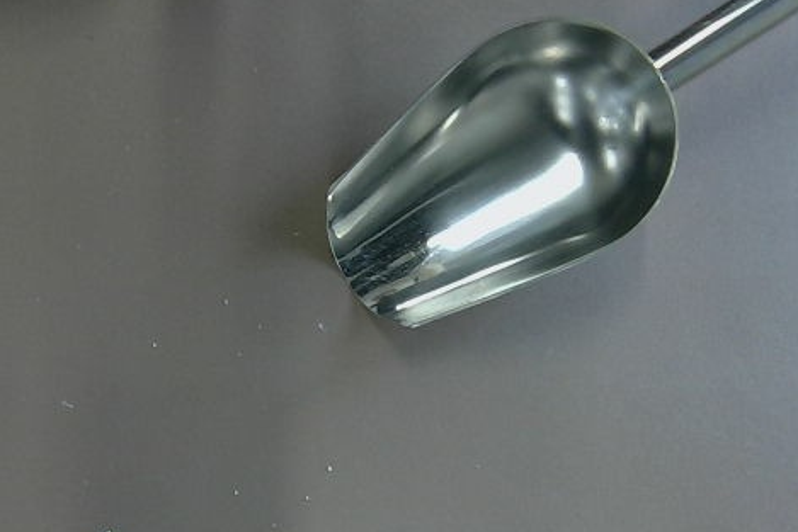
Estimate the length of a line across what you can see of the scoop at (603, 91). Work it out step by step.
Physical size ≈ 7.9 cm
Endpoints: (566, 20), (658, 197)
Size in the image = √((658 - 566)² + (197 - 20)²) = 199 px
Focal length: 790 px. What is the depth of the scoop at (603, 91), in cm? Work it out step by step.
Depth = focal length × physical size / size in the image = 790 × 7.9 / 199 = 31.4 cm
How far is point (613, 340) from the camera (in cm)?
34.3
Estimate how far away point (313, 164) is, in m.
0.353
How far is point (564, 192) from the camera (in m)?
0.318
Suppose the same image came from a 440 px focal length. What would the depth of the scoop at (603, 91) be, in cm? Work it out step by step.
Depth = focal length × physical size / size in the image = 440 × 7.9 / 199 = 17.5 cm
